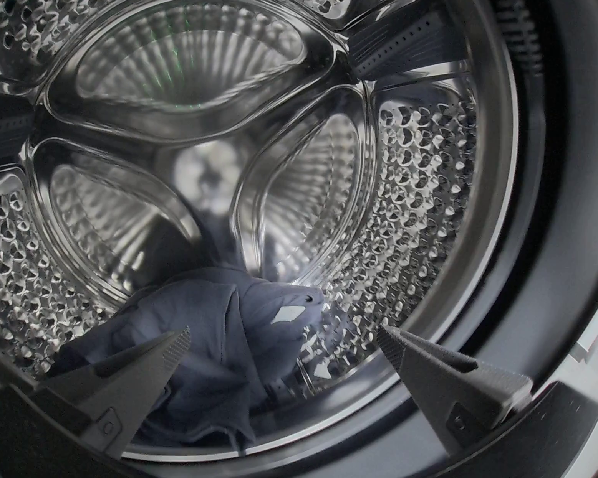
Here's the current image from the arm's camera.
[request] What's the distance from my viewpoint to the dark blue garment at pixel (217,349)? (Unit: m) No need to be exact. Return JSON.
[reply] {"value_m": 0.16}
[request] Given point (345,297) and the steel drum at pixel (203,65), return the one farther from the camera. Return JSON.
[reply] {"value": "point (345,297)"}
[request] please estimate depth for point (136,286)
(Unit: m) No need to be exact. Return JSON.
[reply] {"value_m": 0.23}
[request] Measure how far the dark blue garment at pixel (217,349) and point (345,297) are from each other. (Unit: m) No need to be exact. Return JSON.
[reply] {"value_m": 0.20}
[request] What's farther from the viewpoint: point (383,399) or point (166,93)? Return JSON.
[reply] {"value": "point (166,93)"}
[request] Relative to the camera, is point (460,199) farther off than point (158,379)? Return JSON.
[reply] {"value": true}
[request] How far back from the lens is point (187,142)? (Unit: m) No need to be exact. Return JSON.
[reply] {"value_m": 0.17}
